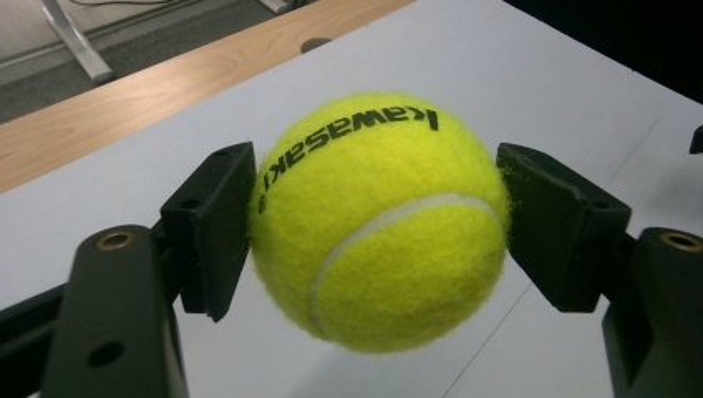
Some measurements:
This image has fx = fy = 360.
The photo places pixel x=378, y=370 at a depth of 21 centimetres.
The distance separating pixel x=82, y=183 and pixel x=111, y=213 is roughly 4 centimetres.
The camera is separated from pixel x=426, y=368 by 22 centimetres.
